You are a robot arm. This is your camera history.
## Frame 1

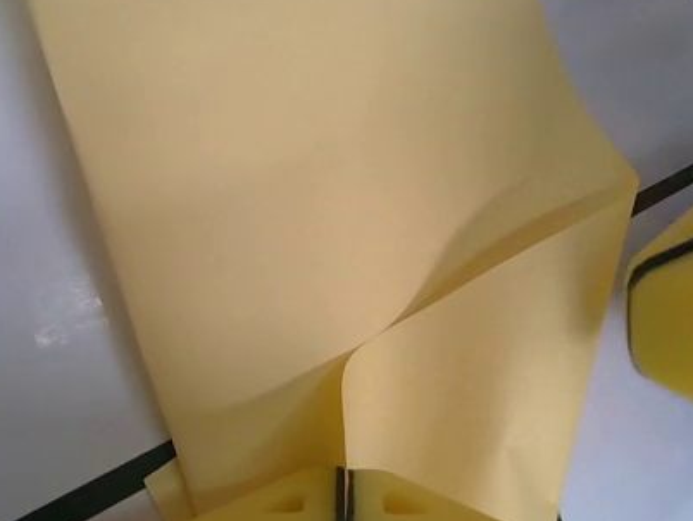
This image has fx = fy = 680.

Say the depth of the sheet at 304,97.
10.2 centimeters

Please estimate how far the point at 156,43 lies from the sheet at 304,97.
2.3 centimeters

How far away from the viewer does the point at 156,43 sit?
9.0 centimeters

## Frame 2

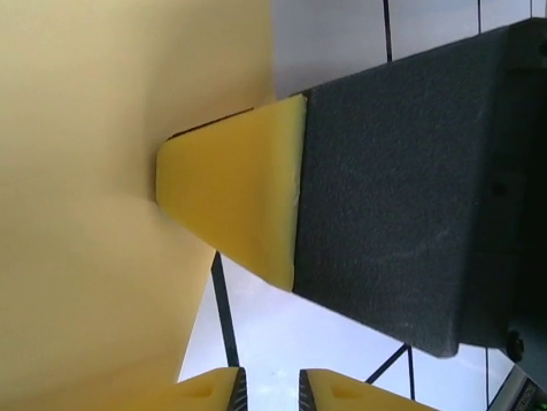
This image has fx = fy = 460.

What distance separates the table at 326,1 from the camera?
14.8 centimeters

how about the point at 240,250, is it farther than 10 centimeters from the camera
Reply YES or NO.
NO

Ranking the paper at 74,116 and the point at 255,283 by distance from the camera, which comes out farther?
the point at 255,283

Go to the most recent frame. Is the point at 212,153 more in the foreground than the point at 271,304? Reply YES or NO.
YES

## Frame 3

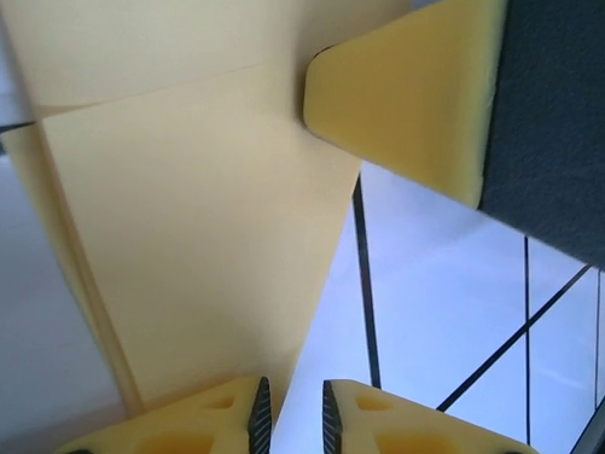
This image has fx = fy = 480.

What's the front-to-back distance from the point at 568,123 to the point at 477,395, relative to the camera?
10.3 centimeters

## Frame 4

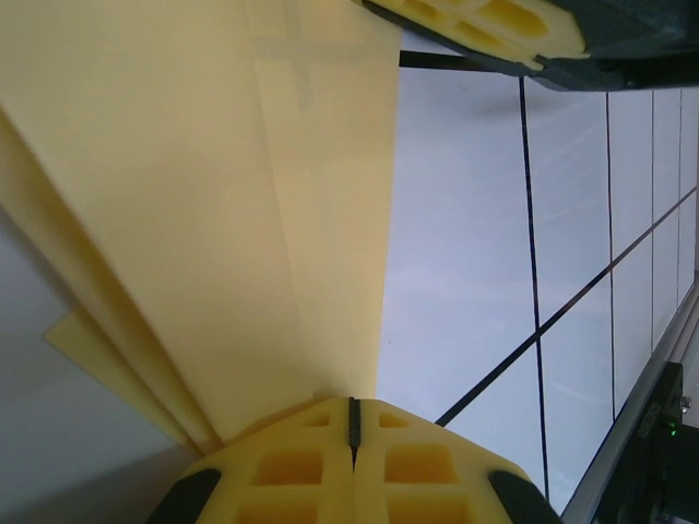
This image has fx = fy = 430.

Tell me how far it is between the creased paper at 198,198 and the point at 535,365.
15.2 centimeters

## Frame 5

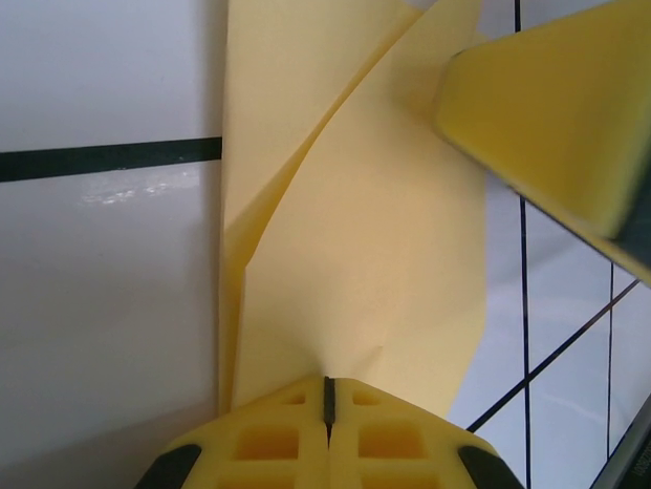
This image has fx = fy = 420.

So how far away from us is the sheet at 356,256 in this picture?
10.0 centimeters

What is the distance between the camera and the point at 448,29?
11.4 centimeters

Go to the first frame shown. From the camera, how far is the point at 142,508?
8.4 centimeters

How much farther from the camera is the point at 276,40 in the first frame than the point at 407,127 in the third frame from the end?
2.1 centimeters

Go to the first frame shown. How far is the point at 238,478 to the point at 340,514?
2.0 centimeters

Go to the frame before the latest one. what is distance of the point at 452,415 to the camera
13.2 centimeters

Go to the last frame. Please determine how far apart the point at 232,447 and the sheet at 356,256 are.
5.0 centimeters

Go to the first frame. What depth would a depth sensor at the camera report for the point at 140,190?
8.7 centimeters

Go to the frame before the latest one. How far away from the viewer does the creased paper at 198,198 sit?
7.2 centimeters

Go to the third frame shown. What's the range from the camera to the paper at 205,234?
8.7 centimeters

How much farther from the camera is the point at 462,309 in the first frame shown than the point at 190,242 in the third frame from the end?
2.8 centimeters

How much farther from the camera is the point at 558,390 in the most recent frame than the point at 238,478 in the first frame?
9.9 centimeters

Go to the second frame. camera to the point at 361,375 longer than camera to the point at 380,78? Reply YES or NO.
YES

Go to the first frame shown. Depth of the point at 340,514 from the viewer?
7.7 centimeters

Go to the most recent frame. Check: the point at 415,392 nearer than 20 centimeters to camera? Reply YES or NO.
YES

